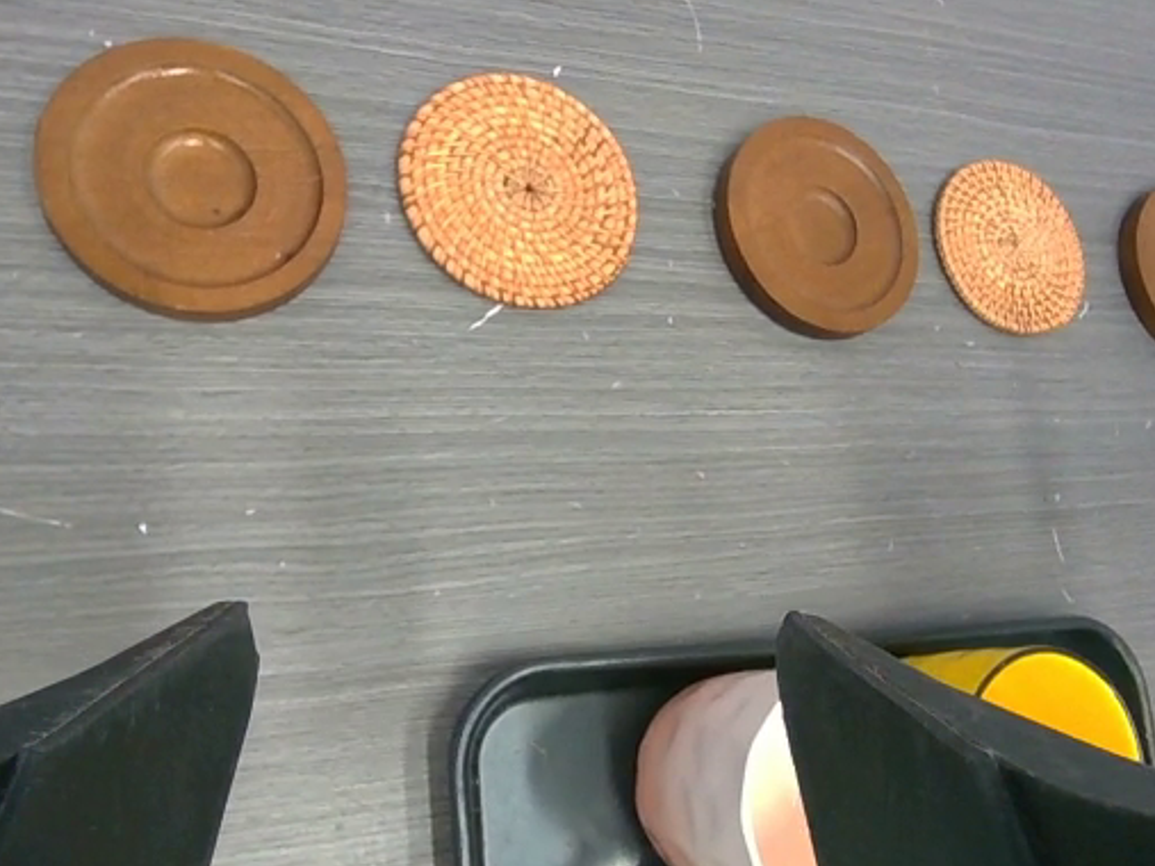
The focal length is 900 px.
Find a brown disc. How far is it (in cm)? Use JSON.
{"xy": [190, 167], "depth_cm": 33.1}
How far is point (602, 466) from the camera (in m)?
0.37
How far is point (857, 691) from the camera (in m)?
0.11
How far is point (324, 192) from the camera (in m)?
0.34
